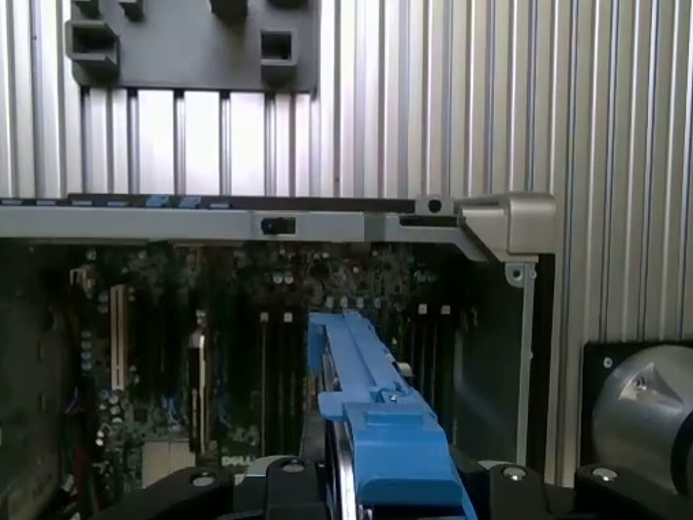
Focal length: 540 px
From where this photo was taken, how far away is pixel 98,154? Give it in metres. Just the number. 0.452
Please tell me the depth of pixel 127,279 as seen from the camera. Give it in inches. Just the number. 17.5
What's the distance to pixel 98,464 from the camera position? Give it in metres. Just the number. 0.448
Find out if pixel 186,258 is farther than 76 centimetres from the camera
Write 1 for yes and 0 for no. 0
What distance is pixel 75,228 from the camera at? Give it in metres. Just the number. 0.293
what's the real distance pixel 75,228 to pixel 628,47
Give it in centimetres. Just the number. 51.2
